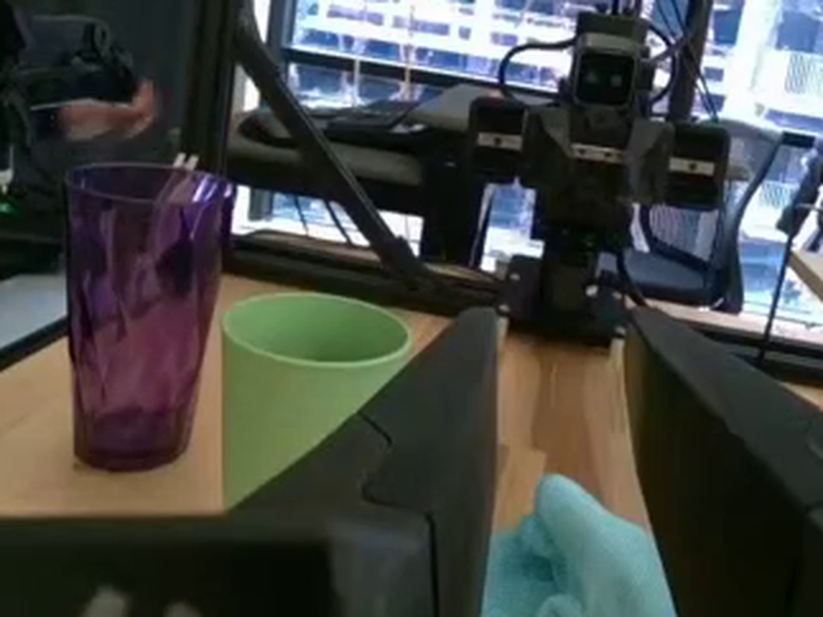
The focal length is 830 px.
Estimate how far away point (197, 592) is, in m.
0.04
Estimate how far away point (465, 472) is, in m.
0.07
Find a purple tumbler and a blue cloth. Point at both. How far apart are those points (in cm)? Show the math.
Purple tumbler: pixel (149, 212), depth ≈ 42.0 cm
Blue cloth: pixel (577, 597), depth ≈ 36.4 cm
Offset across the image ≈ 27.1 cm
Depth offset = 42.0 − 36.4 = 5.6 cm
Distance = √(offset across the image² + depth offset²) = √(27.1² + 5.6²) = 27.7 cm
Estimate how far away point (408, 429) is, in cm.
7.2
